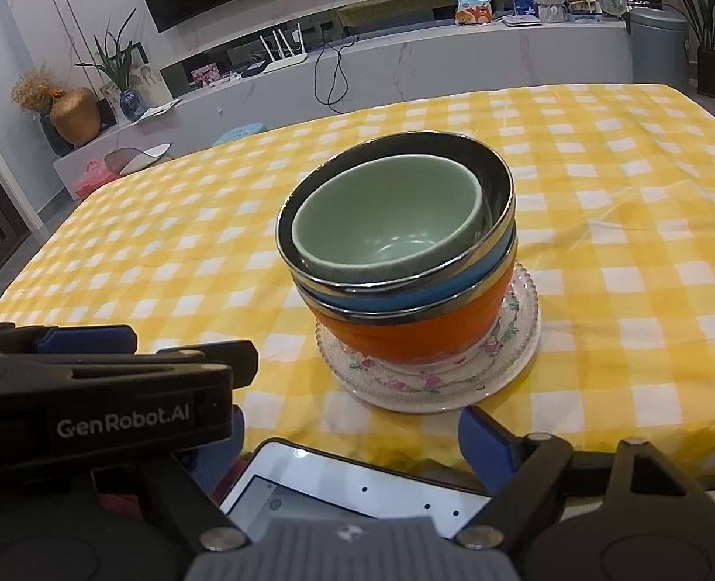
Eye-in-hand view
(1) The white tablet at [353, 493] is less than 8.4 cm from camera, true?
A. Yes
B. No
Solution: B
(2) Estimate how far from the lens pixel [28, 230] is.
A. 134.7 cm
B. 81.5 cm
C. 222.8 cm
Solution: C
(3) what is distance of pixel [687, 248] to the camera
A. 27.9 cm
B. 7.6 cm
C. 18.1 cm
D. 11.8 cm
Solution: A
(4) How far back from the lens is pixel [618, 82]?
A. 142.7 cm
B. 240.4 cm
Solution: A
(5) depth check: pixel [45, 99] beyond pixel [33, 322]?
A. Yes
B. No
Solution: A
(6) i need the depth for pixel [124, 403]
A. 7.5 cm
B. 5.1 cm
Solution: A
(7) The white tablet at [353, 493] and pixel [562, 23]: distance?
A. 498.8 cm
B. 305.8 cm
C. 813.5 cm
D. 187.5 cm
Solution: D
